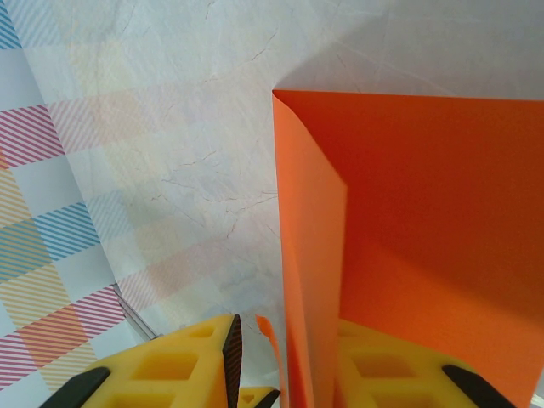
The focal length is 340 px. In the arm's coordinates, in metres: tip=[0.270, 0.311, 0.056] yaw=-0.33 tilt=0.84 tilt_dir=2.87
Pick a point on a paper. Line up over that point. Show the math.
Paper: at (408, 220)
Spot straight below the gripper: (354, 271)
Error right in the picture ≈ 0.013 m
Error up in the picture ≈ 0.024 m
Picture right, in the arm's axes = (cos(yaw), sin(yaw)) = (cos(-0.33), sin(-0.33)) = (0.946, -0.324)
Picture up, in the arm's axes = (-sin(yaw), cos(yaw)) = (0.324, 0.946)
Move = error right × picture right + error up × picture up = 0.013 × (0.946, -0.324) + 0.024 × (0.324, 0.946) = (0.020, 0.018) m
Goal = tip + move = (0.270, 0.311) + (0.020, 0.018) = (0.290, 0.329) m
Distance to move = √(0.020² + 0.018²) = 0.027 m
Lined up before moving (within 0.02 m)? 0.027 ≥ 0.02, so no
